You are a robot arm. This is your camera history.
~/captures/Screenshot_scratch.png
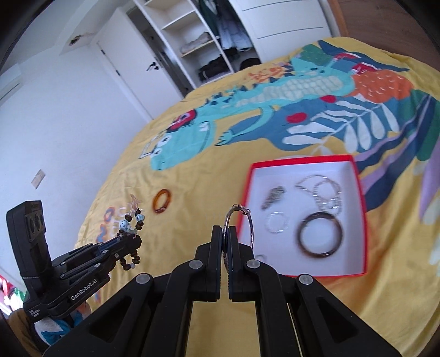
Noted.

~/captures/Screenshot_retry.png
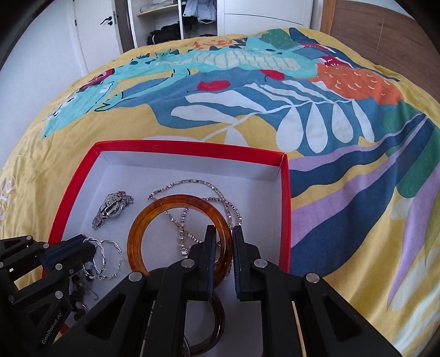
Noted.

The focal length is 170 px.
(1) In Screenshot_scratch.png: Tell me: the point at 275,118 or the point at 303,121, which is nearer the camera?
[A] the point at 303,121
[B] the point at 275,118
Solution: [A]
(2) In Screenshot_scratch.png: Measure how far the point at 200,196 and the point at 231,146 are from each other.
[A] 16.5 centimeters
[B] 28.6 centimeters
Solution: [A]
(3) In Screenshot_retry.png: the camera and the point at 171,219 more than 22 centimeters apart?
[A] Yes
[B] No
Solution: [B]
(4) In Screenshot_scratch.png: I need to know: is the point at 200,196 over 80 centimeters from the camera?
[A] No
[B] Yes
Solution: [A]
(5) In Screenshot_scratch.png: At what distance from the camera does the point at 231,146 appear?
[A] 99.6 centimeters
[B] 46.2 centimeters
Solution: [B]
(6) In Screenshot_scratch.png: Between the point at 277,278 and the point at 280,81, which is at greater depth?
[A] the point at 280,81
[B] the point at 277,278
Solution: [A]
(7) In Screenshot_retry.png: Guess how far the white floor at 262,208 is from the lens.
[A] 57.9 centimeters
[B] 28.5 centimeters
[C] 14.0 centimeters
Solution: [C]
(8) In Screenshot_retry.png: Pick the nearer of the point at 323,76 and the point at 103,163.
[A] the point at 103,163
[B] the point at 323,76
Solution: [A]
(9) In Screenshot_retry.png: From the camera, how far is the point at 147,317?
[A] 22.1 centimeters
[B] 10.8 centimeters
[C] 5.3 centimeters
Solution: [C]
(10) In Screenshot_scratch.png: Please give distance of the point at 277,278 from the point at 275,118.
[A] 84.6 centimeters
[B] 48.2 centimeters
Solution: [B]
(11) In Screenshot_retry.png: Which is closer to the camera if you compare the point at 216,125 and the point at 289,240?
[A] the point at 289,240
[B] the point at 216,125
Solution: [A]
